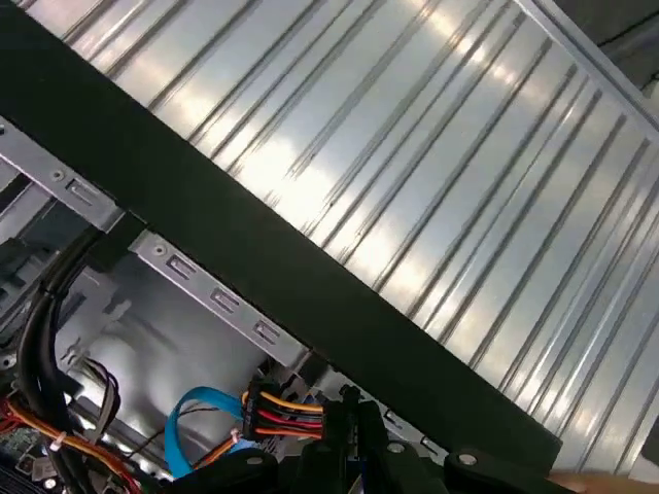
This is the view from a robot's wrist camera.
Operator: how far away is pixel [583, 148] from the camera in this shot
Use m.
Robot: 0.433 m.
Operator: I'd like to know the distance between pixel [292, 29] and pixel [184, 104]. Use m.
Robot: approx 0.120 m
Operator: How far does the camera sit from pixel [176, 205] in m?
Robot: Roughly 0.162 m from the viewpoint.
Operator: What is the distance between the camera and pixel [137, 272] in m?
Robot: Estimated at 0.316 m.
